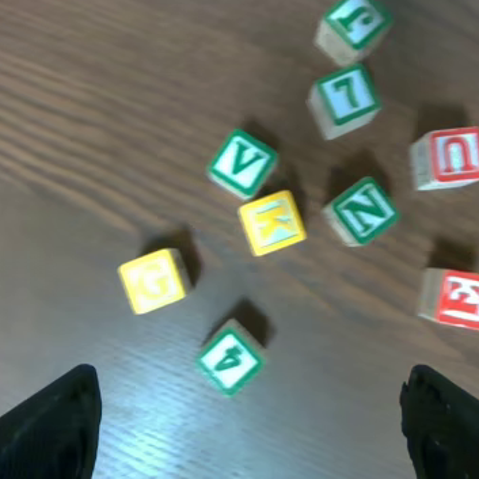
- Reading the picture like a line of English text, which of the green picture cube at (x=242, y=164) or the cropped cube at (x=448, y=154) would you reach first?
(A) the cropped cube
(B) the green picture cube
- B
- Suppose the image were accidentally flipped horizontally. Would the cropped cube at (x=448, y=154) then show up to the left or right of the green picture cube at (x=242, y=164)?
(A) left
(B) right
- A
